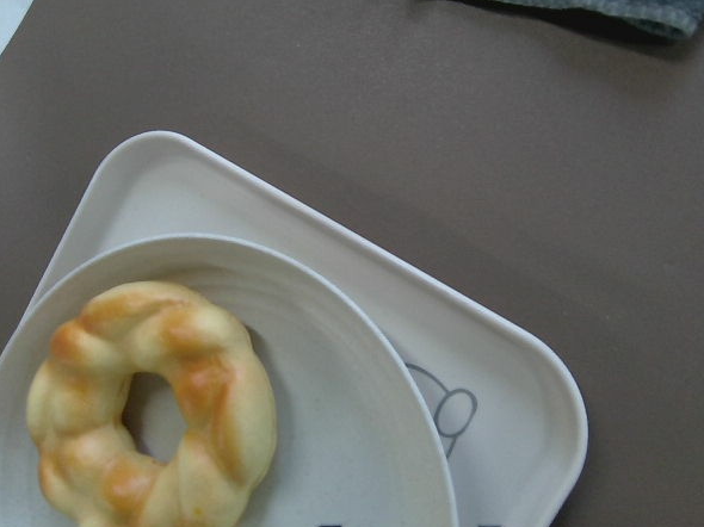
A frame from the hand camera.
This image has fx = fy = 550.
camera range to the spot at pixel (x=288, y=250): 222 millimetres
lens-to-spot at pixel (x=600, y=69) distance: 190 millimetres
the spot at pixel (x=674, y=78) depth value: 182 millimetres
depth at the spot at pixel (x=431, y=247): 205 millimetres
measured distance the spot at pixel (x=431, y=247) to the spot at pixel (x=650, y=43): 102 millimetres
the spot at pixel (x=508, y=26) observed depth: 201 millimetres
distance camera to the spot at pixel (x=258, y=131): 232 millimetres
